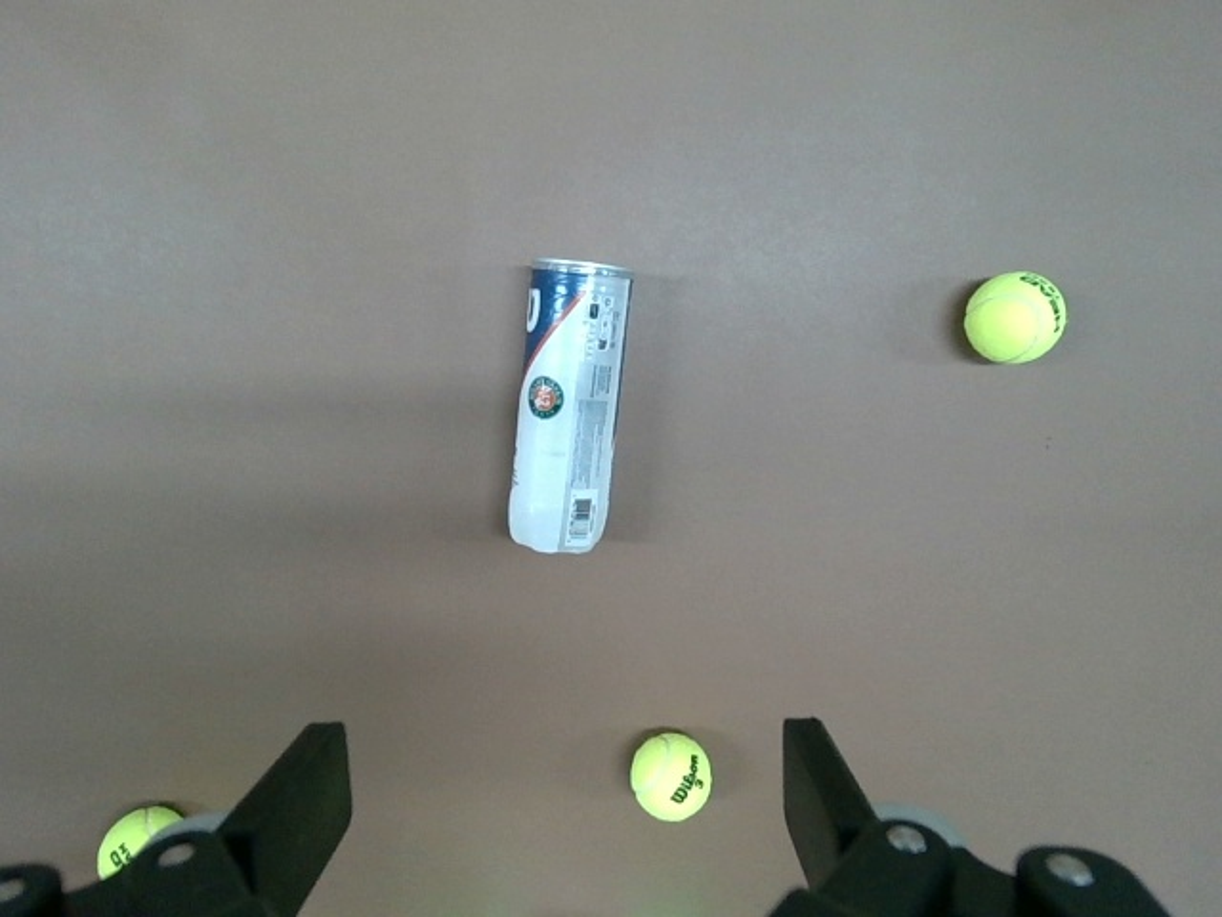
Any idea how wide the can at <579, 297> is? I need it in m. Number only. 0.073
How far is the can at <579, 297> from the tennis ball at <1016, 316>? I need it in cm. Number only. 31.1
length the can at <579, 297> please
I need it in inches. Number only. 8.3
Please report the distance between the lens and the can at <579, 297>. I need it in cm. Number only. 50.7
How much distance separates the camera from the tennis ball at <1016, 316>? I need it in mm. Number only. 522
